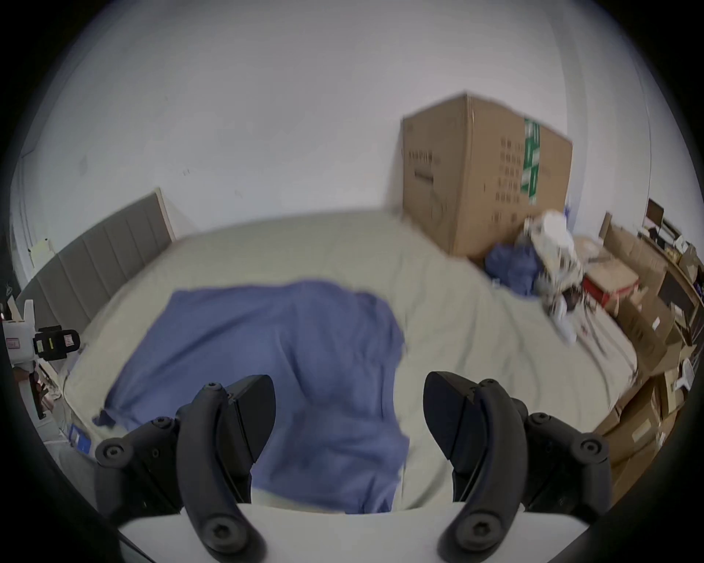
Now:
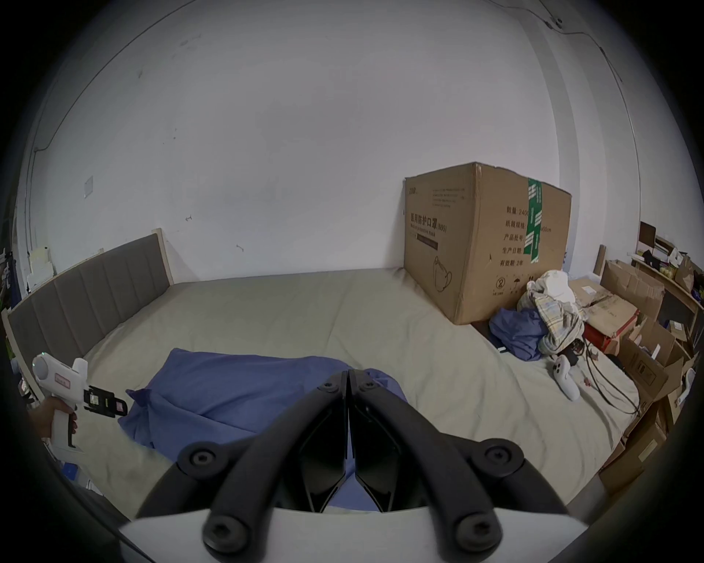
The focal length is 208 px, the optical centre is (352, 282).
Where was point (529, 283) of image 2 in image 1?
[526, 220]
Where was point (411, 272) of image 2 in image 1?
[410, 211]
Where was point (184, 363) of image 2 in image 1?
[183, 302]
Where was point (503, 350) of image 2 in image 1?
[497, 281]
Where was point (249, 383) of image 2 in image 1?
[243, 308]
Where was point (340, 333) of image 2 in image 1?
[334, 261]
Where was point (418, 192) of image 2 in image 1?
[415, 129]
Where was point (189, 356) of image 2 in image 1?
[187, 295]
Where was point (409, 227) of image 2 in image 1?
[407, 166]
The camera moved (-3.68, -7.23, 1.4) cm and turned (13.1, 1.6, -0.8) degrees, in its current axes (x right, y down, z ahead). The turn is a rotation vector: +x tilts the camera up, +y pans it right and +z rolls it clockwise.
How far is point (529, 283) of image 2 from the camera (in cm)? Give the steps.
Same point in image 1: (526, 220)
Lens distortion: too large to triangulate
Depth ~ 55.0 cm
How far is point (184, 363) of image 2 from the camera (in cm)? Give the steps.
Same point in image 1: (183, 302)
Lens distortion: too large to triangulate
Depth ~ 43.6 cm
